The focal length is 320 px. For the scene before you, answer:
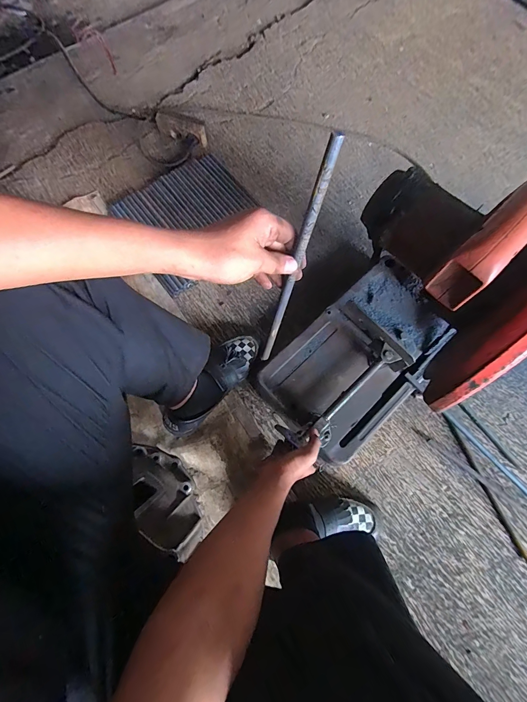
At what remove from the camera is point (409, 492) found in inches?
26.47

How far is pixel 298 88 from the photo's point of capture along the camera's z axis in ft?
3.207

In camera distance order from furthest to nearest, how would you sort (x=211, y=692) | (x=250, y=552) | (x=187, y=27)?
(x=187, y=27), (x=250, y=552), (x=211, y=692)

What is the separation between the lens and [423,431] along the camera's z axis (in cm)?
70.8

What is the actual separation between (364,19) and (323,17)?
0.445 ft

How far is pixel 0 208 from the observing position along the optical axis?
0.224m

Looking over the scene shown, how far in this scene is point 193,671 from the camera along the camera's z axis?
0.239 m

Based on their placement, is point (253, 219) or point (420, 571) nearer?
point (253, 219)

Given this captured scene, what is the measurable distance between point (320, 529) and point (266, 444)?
18.3 centimetres

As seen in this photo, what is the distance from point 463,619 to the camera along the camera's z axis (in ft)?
1.994

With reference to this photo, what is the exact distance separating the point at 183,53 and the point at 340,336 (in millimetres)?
1048

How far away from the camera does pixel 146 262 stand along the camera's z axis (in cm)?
27.3

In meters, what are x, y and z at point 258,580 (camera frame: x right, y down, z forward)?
(-0.006, 0.241, 0.337)

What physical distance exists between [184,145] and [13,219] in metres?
0.828

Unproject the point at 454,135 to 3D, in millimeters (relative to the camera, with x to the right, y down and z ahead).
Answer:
(569, -642, 956)

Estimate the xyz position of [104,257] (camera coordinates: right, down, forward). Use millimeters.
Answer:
(-129, -76, 260)

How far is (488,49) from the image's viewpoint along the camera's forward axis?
3.419 feet

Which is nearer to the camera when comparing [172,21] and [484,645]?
[484,645]

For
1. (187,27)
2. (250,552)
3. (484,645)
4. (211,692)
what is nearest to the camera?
(211,692)

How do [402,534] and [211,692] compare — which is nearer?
[211,692]

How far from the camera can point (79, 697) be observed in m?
0.258

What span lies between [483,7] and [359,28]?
1.465 feet

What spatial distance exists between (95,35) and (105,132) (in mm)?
382
